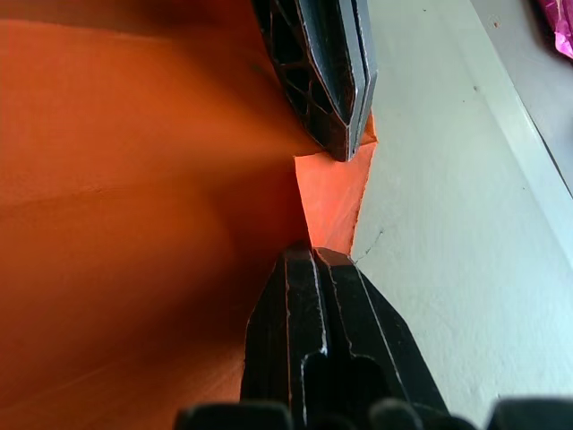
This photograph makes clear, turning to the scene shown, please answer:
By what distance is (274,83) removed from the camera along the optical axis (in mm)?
118

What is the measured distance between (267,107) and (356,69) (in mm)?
30

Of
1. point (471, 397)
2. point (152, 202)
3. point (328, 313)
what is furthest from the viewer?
point (471, 397)

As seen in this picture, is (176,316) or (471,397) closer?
(176,316)

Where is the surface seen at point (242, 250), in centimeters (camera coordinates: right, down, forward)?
(-1.2, 1.0, 9.7)

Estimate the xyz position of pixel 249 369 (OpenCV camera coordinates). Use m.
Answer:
(-0.006, 0.027, 0.061)

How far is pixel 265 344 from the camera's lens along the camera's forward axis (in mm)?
63

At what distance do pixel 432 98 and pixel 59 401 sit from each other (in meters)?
0.180

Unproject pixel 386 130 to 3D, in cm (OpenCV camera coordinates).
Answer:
(4.1, -3.4, 14.2)

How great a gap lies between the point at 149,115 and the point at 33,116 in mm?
27

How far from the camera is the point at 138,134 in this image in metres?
0.095

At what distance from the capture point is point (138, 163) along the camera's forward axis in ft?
0.304

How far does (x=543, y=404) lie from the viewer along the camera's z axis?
0.145 feet

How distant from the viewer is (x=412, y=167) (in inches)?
5.68

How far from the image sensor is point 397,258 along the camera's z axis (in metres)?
0.125

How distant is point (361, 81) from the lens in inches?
4.06

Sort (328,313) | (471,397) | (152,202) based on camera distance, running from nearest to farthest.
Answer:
(328,313) < (152,202) < (471,397)

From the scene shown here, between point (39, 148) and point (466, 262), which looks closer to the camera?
point (39, 148)

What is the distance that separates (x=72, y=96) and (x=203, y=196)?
4.2 centimetres

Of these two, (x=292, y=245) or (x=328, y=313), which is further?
(x=292, y=245)

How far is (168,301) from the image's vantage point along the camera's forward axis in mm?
84

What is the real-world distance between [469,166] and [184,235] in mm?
139
